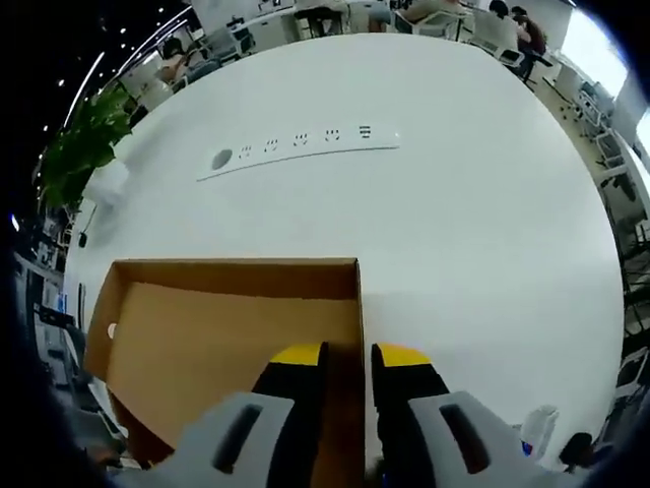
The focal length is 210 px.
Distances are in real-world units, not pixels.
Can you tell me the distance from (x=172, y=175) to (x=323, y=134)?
11.53 inches

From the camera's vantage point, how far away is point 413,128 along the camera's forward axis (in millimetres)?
241

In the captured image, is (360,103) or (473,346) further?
(360,103)

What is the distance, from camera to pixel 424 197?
0.679ft

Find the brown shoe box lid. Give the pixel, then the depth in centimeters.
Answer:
[218,336], 14.4 centimeters

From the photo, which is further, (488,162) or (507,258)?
(488,162)

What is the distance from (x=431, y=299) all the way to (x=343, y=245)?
95mm

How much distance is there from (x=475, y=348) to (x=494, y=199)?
0.16 m

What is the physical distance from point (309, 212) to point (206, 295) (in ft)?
0.43

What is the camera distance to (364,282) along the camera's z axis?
0.19m

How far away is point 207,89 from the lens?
1.349 feet

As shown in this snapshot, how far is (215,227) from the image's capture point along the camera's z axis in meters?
0.23

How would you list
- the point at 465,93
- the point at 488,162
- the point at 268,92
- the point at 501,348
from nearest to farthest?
1. the point at 501,348
2. the point at 488,162
3. the point at 465,93
4. the point at 268,92

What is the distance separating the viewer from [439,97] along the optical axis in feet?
0.86

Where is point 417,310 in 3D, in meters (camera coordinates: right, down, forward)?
(0.066, 0.055, 0.174)

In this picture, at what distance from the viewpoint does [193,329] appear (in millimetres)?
147

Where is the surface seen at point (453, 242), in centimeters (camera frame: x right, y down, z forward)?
(10.8, -0.5, 18.8)

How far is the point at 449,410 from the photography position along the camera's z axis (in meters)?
0.05

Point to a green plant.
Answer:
[76,137]
